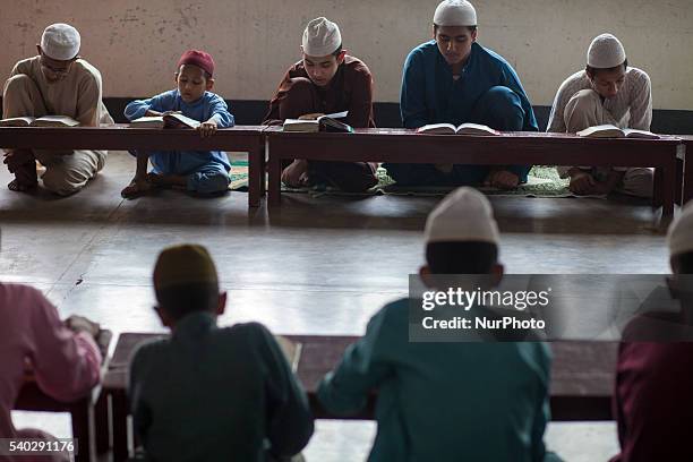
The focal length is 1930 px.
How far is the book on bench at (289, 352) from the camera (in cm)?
455.8
